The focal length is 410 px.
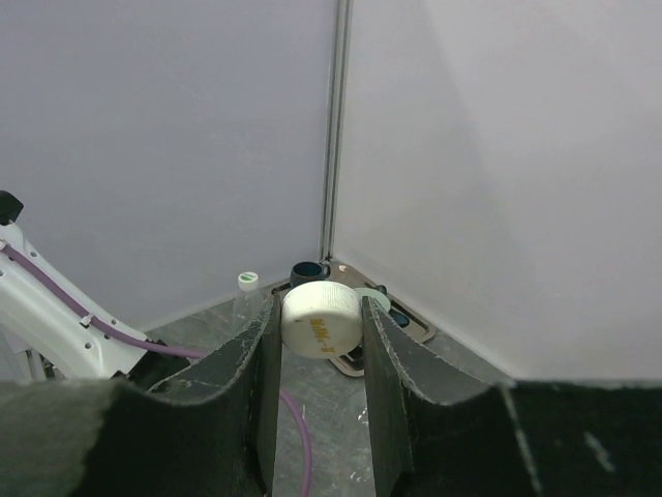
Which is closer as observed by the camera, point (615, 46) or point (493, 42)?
point (615, 46)

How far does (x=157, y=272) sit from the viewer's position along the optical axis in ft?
2.924

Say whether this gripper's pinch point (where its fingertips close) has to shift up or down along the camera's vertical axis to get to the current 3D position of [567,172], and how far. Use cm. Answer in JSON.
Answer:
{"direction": "up", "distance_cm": 14.5}

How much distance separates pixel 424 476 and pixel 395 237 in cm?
94.1

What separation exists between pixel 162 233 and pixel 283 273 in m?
0.379

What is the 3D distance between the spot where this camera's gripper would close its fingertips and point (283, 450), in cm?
57.1

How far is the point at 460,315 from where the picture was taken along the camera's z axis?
89.6cm

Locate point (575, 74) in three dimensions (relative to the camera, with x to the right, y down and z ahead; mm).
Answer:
(371, -264, 602)

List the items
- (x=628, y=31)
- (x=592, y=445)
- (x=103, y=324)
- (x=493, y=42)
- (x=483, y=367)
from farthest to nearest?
1. (x=483, y=367)
2. (x=493, y=42)
3. (x=628, y=31)
4. (x=103, y=324)
5. (x=592, y=445)

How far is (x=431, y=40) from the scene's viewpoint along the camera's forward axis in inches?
30.17

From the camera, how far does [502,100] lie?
0.696 meters

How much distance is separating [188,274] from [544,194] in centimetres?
75.9

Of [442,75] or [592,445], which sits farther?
[442,75]

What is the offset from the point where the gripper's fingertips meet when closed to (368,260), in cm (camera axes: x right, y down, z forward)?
(10.8, 0.9, 94.0)

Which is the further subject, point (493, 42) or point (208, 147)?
point (208, 147)

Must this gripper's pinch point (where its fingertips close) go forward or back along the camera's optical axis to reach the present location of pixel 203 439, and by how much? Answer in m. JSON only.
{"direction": "back", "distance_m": 0.099}

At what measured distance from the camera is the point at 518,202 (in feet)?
2.377

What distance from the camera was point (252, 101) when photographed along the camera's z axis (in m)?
0.867

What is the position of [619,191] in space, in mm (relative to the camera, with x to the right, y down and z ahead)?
(435, -87, 600)

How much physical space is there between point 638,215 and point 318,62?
2.300ft

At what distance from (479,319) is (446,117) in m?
0.423

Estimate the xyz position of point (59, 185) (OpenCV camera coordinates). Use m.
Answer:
(-0.471, -0.111, 0.699)

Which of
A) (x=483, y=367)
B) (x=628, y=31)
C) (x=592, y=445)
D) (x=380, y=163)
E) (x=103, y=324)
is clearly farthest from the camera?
(x=380, y=163)

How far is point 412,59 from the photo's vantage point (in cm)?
81.2

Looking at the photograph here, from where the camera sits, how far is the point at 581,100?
0.606 metres

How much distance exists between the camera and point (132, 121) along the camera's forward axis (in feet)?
2.403

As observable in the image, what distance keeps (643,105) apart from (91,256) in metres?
0.953
